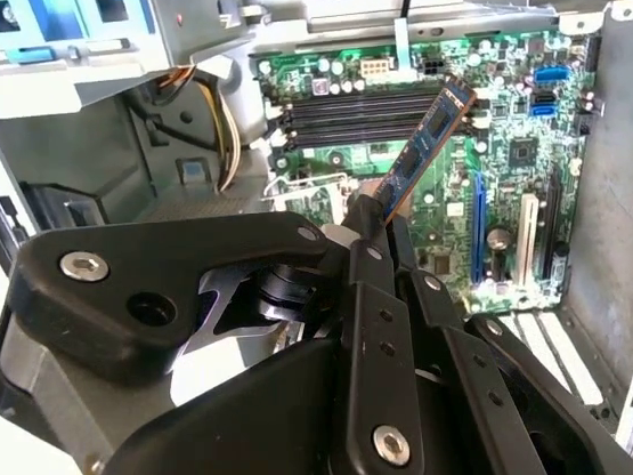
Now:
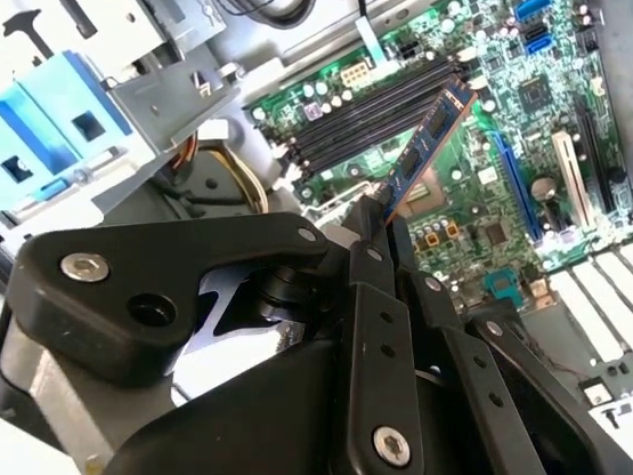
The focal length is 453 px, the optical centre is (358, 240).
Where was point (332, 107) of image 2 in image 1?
[340, 91]
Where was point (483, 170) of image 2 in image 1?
[452, 203]
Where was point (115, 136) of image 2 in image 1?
[136, 29]
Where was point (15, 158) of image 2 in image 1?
[4, 3]
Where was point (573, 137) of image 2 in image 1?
[540, 203]
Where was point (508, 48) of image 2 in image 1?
[516, 102]
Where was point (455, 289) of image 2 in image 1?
hidden
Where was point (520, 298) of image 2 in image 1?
hidden
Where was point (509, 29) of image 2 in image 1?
[524, 86]
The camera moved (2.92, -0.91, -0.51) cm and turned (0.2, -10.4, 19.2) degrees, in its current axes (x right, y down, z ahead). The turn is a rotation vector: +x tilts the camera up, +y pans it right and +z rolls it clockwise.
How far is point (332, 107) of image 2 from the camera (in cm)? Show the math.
Same point in image 1: (340, 91)
Lens distortion: small
With the camera's turn undone = (340, 91) rotated by (-0.2, 10.4, -19.2) degrees = (373, 93)
Shift in x = 373 − 332 = 41 px
Pixels from centre = 373 − 358 = 15 px
Depth = (focal length × move right − pixels from centre × move ahead) / shift = (453 × 2.92 − 15 × (-0.51)) / 41 = (1322.76 − (-7.65)) / 41 = 1330.41 / 41 = 32.4 cm
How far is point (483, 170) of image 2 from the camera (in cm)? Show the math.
Same point in image 1: (452, 203)
Lens distortion: small
With the camera's turn undone = (452, 203) rotated by (-0.2, 10.4, -19.2) degrees = (522, 158)
Shift in x = 522 − 483 = 39 px
Pixels from centre = 522 − 358 = 164 px
Depth = (focal length × move right − pixels from centre × move ahead) / shift = (453 × 2.92 − 164 × (-0.51)) / 39 = (1322.76 − (-83.64)) / 39 = 1406.4 / 39 = 36.1 cm
